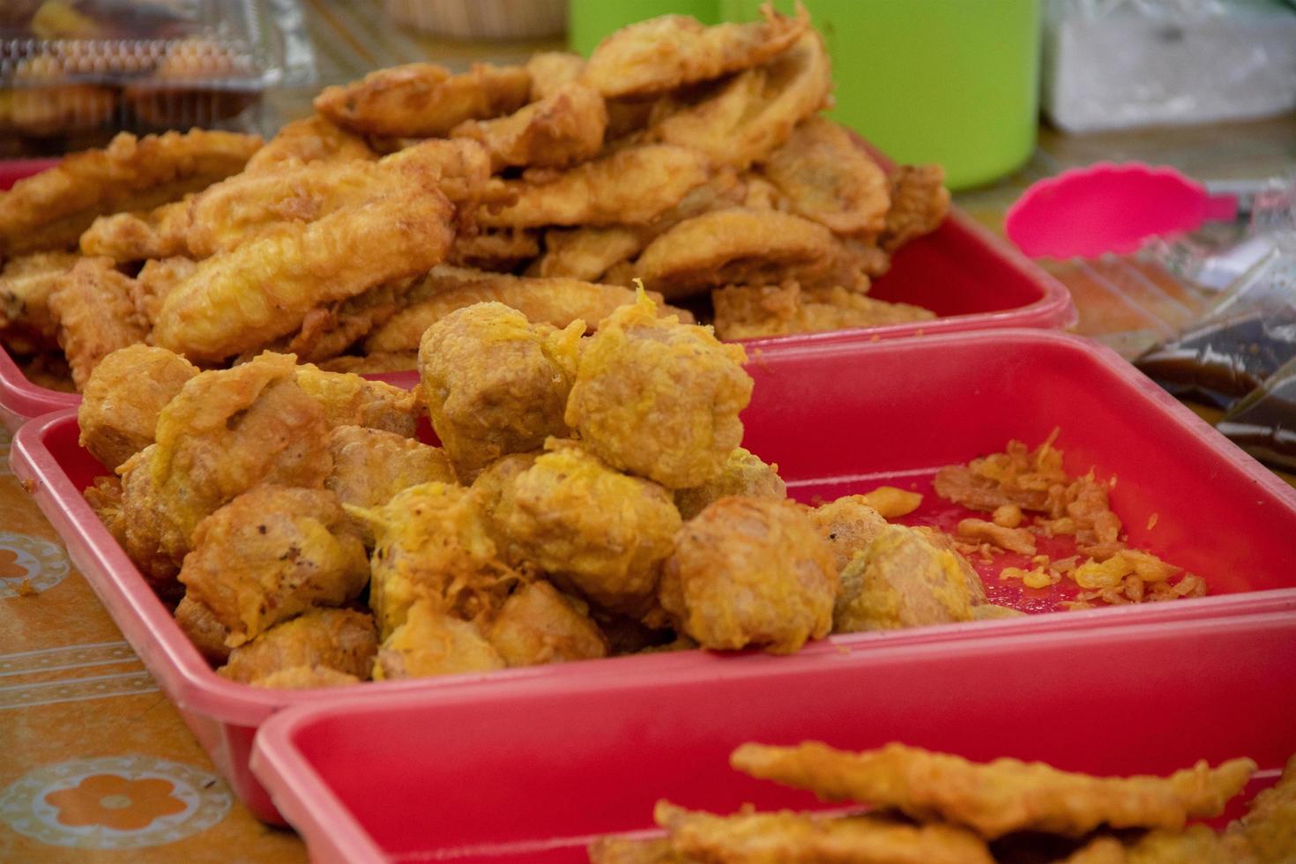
Q1. Could you check which is nearer to the camera, the fried snack piece near x=998, y=788 or the point at x=835, y=472?
A1. the fried snack piece near x=998, y=788

Q2. Given the pink plastic scoop and the point at x=1016, y=473, return the one closer to the camera.
A2. the point at x=1016, y=473

Q3. The point at x=1199, y=354 — depth?
A3. about 83.2 centimetres

